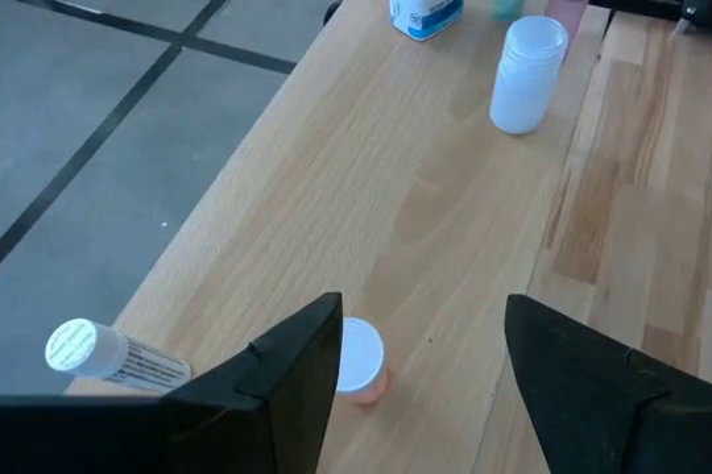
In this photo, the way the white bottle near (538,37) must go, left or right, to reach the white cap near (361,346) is left.
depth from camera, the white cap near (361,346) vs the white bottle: closer
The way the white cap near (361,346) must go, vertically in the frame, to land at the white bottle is up.
